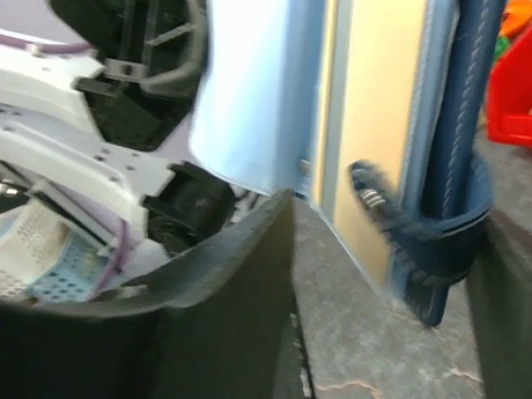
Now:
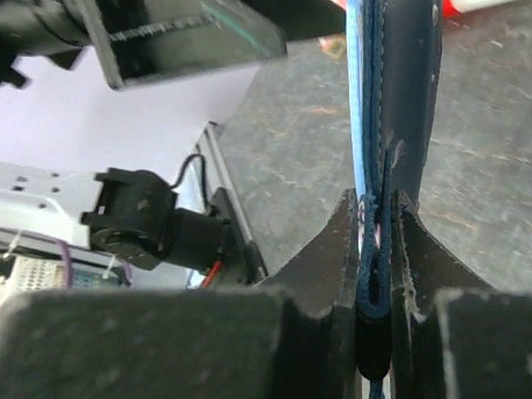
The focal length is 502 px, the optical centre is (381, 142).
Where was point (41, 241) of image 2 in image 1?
[62, 194]
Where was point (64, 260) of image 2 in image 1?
[71, 222]
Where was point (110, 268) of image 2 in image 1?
[109, 247]
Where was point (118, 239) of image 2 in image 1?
[171, 231]
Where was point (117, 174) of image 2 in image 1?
[190, 168]
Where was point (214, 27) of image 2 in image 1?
hidden
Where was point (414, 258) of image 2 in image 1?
on the gripper
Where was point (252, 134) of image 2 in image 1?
hidden
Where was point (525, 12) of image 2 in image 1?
out of view
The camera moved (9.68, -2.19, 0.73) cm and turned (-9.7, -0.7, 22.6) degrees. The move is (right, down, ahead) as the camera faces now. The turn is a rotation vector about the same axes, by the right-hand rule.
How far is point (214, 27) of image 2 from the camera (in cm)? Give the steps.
Match in image 1: hidden, so can't triangulate
Depth ≈ 22.3 cm
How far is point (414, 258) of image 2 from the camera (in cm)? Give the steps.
Match in image 1: it moves with the camera, so can't triangulate
Depth ≈ 9.1 cm
